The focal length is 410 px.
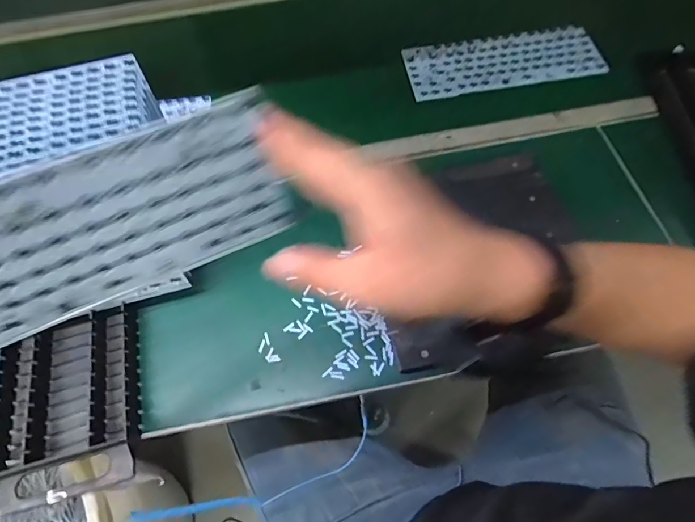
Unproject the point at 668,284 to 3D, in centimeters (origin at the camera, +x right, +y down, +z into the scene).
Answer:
(22.5, 1.6, 28.9)

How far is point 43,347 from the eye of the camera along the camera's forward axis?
0.464 m

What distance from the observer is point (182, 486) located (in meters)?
1.049

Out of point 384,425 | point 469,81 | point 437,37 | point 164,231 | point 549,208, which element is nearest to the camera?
point 164,231

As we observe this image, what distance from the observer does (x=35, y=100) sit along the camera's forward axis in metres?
0.469

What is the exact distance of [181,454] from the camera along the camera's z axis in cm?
107.4

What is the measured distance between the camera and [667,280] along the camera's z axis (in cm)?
28.7

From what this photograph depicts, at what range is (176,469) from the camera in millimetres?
1060

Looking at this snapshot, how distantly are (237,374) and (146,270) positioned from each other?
0.211 m

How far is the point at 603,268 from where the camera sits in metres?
0.309

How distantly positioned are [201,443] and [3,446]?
2.412 ft

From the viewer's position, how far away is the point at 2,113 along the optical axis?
1.521 feet

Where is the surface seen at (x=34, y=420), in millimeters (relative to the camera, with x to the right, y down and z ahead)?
(-323, 165, 426)

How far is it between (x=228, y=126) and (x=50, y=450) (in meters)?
0.418

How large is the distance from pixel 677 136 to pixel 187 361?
26.42 inches

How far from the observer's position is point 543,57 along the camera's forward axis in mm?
681

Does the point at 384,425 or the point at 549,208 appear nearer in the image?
the point at 549,208

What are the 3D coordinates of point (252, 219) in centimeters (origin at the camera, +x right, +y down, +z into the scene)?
(-6.9, -3.0, 30.1)

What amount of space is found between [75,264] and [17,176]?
0.075 meters

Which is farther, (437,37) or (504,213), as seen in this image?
(437,37)

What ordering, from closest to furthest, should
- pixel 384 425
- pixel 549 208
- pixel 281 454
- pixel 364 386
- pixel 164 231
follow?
1. pixel 164 231
2. pixel 364 386
3. pixel 549 208
4. pixel 281 454
5. pixel 384 425

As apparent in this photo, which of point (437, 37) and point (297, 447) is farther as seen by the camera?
point (437, 37)

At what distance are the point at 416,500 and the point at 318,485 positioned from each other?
0.417 ft
